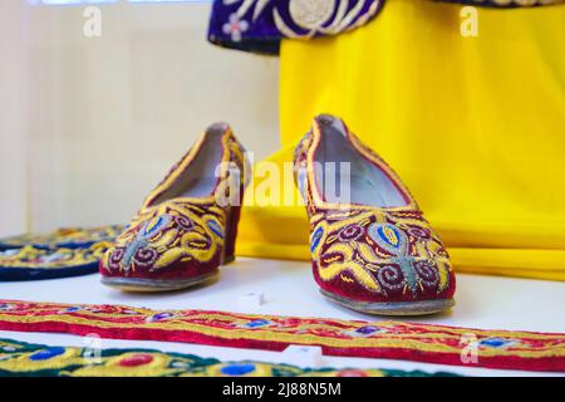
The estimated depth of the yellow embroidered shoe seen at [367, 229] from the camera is 49.7 cm.
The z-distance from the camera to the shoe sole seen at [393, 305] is 45.5 cm.
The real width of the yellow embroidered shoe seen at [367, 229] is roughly 7.4 cm.
